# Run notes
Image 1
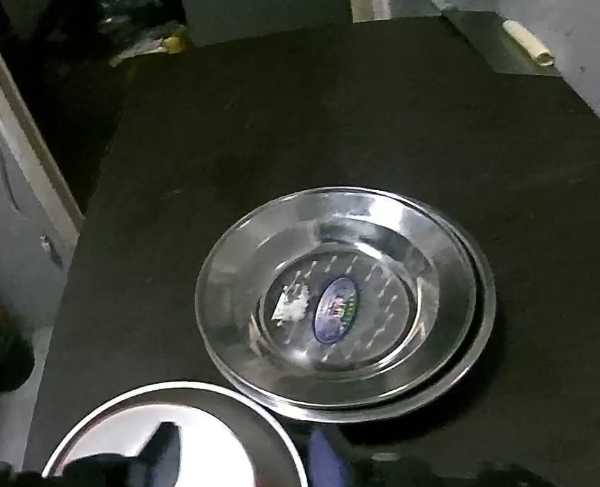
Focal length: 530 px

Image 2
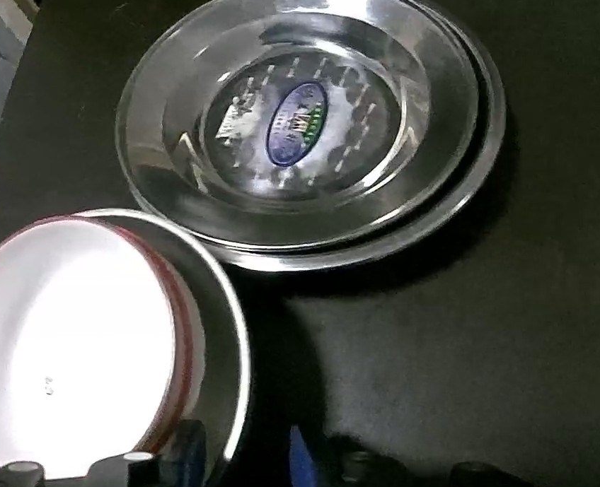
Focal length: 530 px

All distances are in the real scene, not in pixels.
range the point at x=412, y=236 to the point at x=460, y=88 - 7.5 centimeters
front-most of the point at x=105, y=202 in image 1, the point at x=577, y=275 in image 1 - the point at x=577, y=275 in image 1
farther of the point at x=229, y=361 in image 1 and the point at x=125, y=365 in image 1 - the point at x=125, y=365 in image 1
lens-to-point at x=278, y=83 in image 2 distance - 25.1 centimeters
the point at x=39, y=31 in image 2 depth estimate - 34.4 centimeters
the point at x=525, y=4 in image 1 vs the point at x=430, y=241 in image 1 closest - the point at x=430, y=241 in image 1
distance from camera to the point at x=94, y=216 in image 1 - 42.2 centimeters
